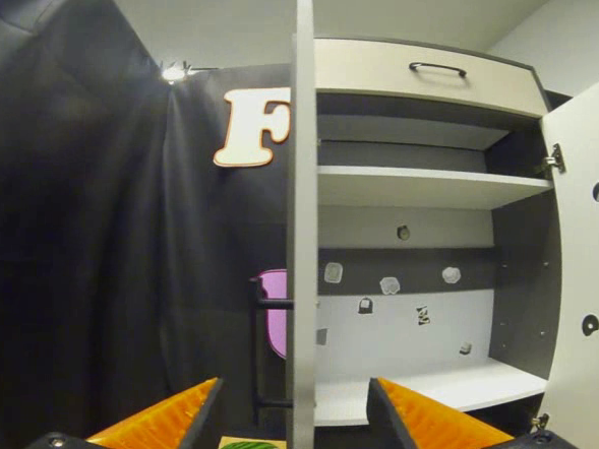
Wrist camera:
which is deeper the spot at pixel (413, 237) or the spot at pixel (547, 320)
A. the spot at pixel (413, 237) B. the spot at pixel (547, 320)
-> A
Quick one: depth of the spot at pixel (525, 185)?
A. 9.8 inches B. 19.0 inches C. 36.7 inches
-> B
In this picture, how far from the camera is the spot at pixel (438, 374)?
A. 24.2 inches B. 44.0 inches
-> A
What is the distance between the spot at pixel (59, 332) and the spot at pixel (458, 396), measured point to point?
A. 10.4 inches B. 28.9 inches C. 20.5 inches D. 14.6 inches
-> B
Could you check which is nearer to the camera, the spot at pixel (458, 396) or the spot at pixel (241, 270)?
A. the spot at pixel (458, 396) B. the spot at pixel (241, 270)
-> A
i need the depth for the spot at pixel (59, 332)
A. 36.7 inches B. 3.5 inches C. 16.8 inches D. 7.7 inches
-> C
